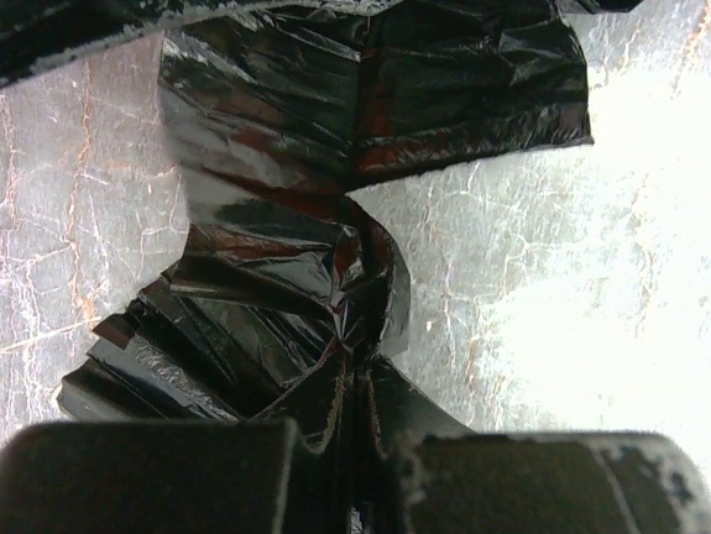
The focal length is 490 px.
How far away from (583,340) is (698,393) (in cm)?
3.7

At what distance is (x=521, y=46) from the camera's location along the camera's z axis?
0.128 m

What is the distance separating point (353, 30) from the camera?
136mm

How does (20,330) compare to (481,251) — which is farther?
(20,330)

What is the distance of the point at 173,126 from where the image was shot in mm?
149

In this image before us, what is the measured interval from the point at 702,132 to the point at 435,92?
0.234 feet

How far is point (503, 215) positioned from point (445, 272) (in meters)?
0.024

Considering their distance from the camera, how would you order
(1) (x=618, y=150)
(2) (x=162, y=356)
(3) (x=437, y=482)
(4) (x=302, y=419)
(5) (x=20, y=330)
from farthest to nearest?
(5) (x=20, y=330) → (2) (x=162, y=356) → (1) (x=618, y=150) → (4) (x=302, y=419) → (3) (x=437, y=482)

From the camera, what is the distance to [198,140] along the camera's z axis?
0.147 metres

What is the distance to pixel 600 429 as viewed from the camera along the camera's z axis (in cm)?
3.4

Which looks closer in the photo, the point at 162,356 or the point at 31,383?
the point at 162,356

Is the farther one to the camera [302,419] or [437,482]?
[302,419]

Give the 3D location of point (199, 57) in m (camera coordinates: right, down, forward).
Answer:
(-0.046, -0.061, 0.143)

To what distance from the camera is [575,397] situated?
146mm

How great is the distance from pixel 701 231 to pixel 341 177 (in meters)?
0.101

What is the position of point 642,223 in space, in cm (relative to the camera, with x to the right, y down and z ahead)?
(8.0, -1.2, 13.3)

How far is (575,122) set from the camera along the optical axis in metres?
0.130

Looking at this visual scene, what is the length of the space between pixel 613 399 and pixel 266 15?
0.152 m

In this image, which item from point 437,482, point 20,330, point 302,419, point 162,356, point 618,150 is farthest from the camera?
point 20,330

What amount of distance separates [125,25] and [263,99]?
79 mm

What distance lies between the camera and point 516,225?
0.140 meters

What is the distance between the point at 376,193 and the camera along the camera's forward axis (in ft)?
0.479

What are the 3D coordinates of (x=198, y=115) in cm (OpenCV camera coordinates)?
(-4.7, -4.5, 14.5)
